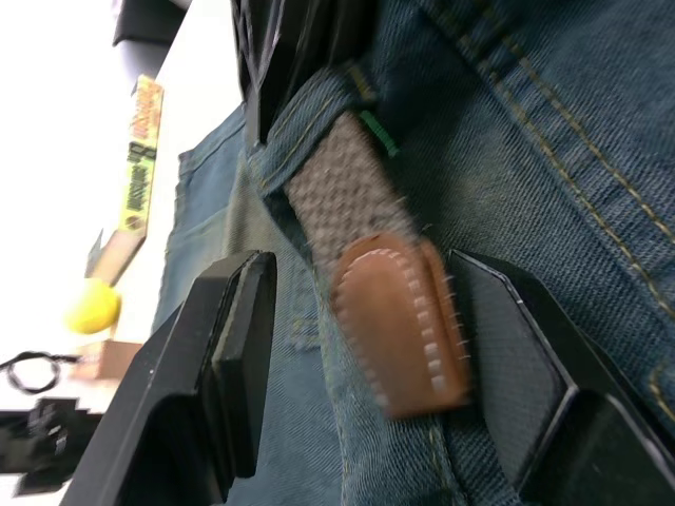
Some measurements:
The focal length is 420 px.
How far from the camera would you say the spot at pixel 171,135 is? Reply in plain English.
About 47.4 cm.

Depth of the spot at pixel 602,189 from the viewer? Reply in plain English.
It's 8.2 cm away.

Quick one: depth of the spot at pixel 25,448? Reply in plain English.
30.6 cm.

